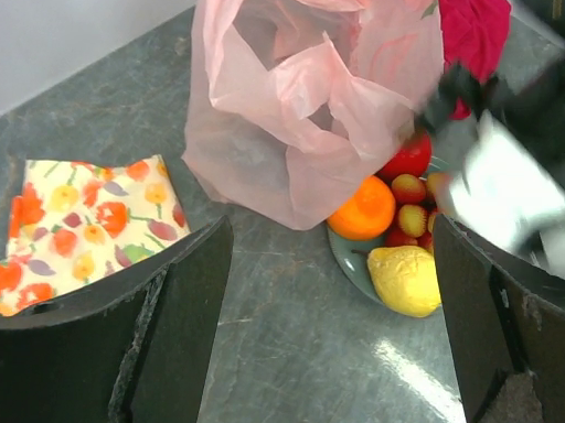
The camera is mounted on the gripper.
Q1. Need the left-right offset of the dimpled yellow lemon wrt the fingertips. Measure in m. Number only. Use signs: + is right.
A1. 0.069

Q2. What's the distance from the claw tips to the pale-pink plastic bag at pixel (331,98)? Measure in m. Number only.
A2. 0.192

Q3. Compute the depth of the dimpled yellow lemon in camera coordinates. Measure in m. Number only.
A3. 0.443

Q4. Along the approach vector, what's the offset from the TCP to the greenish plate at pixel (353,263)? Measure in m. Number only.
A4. 0.158

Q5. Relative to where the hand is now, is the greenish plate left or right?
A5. right

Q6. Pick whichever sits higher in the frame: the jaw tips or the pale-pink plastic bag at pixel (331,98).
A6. the pale-pink plastic bag at pixel (331,98)

